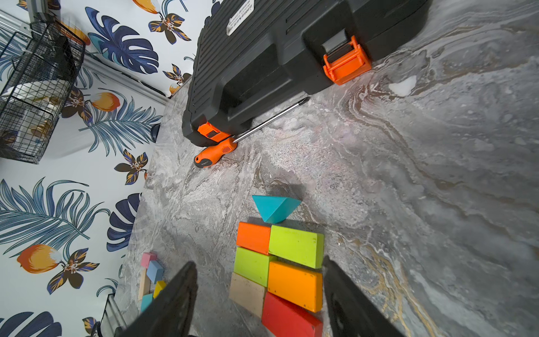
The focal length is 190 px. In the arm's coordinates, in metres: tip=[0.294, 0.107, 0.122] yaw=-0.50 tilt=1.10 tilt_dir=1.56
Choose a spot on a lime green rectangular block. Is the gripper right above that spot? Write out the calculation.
Lime green rectangular block: at (298, 246)
Where the gripper would land: (347, 267)
Offset right in the picture: about -0.042 m
Offset up in the picture: about 0.018 m
Picture right, in the arm's axes = (cos(yaw), sin(yaw)) = (cos(-0.50), sin(-0.50)) = (0.878, -0.479)
Picture up, in the arm's axes = (-sin(yaw), cos(yaw)) = (0.479, 0.878)
Move = offset right * picture right + offset up * picture up = -0.042 * (0.878, -0.479) + 0.018 * (0.479, 0.878) = (-0.028, 0.036) m
New position = tip + move = (0.294, 0.107) + (-0.028, 0.036) = (0.266, 0.143) m
Distance to move = sqrt((-0.028)^2 + 0.036^2) = 0.046 m
Lined up (within 0.02 m)? 0.046 >= 0.02, so no
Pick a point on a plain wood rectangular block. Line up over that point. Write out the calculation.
Plain wood rectangular block: at (248, 293)
Where the gripper would land: (347, 267)
Offset right in the picture: about -0.119 m
Offset up in the picture: about -0.028 m
Picture right, in the arm's axes = (cos(yaw), sin(yaw)) = (cos(-0.50), sin(-0.50)) = (0.878, -0.479)
Picture up, in the arm's axes = (-sin(yaw), cos(yaw)) = (0.479, 0.878)
Move = offset right * picture right + offset up * picture up = -0.119 * (0.878, -0.479) + (-0.028) * (0.479, 0.878) = (-0.118, 0.032) m
New position = tip + move = (0.294, 0.107) + (-0.118, 0.032) = (0.176, 0.139) m
Distance to move = sqrt((-0.118)^2 + 0.032^2) = 0.122 m
Lined up before the move (within 0.02 m)? 0.122 >= 0.02, so no
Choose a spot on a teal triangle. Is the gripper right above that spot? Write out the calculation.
Teal triangle: at (276, 207)
Where the gripper would land: (347, 267)
Offset right in the picture: about -0.058 m
Offset up in the picture: about 0.055 m
Picture right, in the arm's axes = (cos(yaw), sin(yaw)) = (cos(-0.50), sin(-0.50)) = (0.878, -0.479)
Picture up, in the arm's axes = (-sin(yaw), cos(yaw)) = (0.479, 0.878)
Move = offset right * picture right + offset up * picture up = -0.058 * (0.878, -0.479) + 0.055 * (0.479, 0.878) = (-0.025, 0.076) m
New position = tip + move = (0.294, 0.107) + (-0.025, 0.076) = (0.269, 0.183) m
Distance to move = sqrt((-0.025)^2 + 0.076^2) = 0.080 m
Lined up (within 0.02 m)? 0.080 >= 0.02, so no
